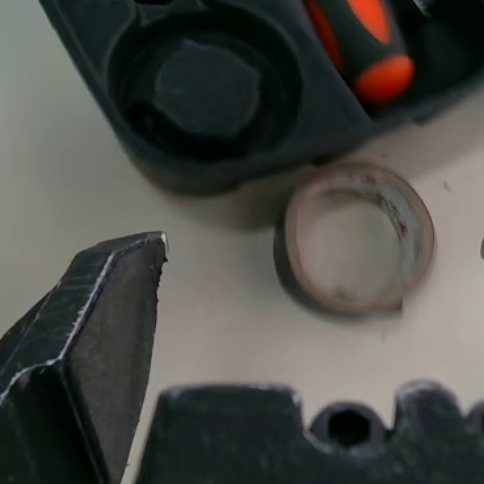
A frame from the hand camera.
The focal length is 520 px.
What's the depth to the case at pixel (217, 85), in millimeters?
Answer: 162mm
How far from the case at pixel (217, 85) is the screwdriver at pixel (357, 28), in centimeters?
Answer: 5.0cm
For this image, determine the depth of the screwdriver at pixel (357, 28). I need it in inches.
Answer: 6.7in
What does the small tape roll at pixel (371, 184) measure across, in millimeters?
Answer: 52mm
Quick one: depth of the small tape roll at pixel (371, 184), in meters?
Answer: 0.174m
